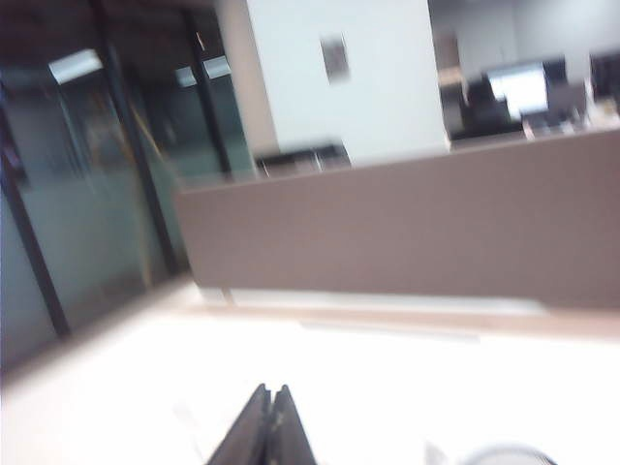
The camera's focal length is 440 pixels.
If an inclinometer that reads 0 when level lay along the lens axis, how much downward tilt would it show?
14 deg
